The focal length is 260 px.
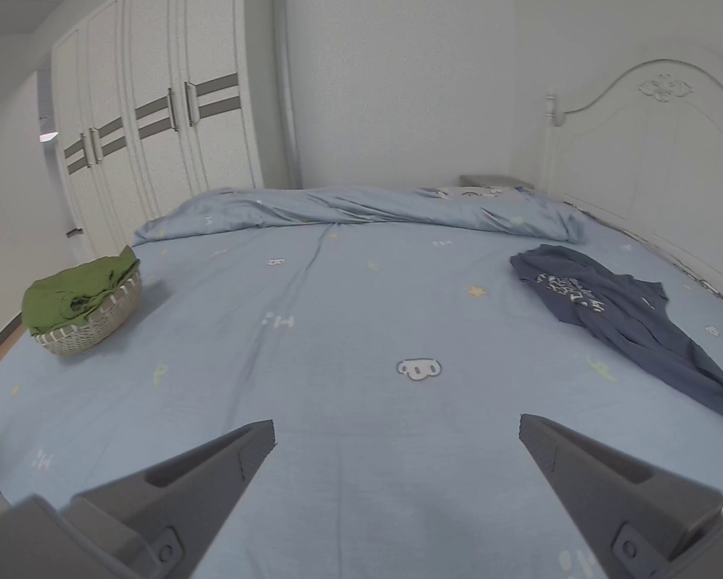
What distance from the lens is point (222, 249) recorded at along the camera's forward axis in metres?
0.734

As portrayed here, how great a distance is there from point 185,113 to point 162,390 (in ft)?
4.907

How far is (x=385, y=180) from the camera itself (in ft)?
5.833

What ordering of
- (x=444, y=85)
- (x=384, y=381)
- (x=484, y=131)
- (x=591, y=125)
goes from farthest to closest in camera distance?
(x=484, y=131) → (x=444, y=85) → (x=591, y=125) → (x=384, y=381)

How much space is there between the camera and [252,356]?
34.5cm

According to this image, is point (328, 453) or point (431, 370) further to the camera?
point (431, 370)

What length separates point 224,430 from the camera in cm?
24.9

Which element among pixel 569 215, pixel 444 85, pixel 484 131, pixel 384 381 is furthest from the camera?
pixel 484 131

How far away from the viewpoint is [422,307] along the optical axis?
1.351 feet

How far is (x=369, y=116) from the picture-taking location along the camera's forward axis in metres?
1.566

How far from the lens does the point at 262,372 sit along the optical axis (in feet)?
1.052

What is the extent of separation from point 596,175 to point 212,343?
140.8cm

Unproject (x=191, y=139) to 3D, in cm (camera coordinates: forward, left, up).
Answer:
(118.2, 93.6, 80.0)

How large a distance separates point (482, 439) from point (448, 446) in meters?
0.035

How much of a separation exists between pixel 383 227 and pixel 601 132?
1.021 meters

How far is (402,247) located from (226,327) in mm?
421

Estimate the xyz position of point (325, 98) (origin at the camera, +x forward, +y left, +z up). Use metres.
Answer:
(1.512, 0.261, 1.253)

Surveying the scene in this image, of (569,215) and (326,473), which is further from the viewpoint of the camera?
(569,215)

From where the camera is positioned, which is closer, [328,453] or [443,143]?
[328,453]

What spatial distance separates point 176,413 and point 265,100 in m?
1.604

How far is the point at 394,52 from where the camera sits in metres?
1.337

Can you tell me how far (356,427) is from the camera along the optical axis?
24.7cm

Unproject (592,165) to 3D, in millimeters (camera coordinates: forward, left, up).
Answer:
(804, -979, 545)
